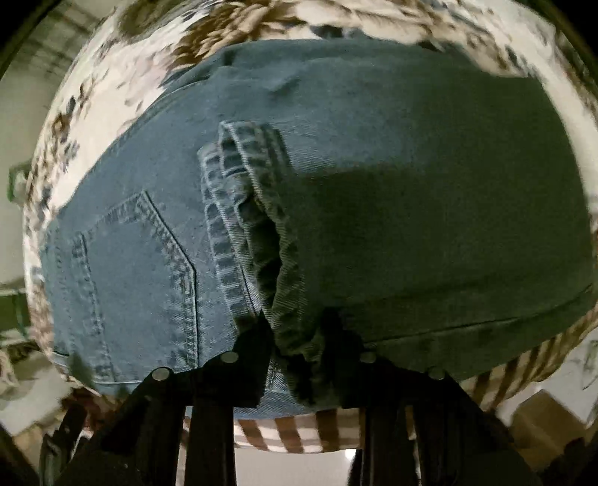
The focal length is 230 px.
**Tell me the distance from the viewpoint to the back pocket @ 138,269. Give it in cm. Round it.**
15 centimetres.

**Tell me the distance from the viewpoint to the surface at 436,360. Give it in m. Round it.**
0.10 metres.

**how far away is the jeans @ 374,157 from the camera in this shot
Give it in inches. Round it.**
4 inches.

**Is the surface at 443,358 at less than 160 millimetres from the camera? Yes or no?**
Yes.

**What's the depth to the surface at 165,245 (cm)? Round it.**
14 centimetres.

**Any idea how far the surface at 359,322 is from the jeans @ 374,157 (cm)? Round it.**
8 centimetres.

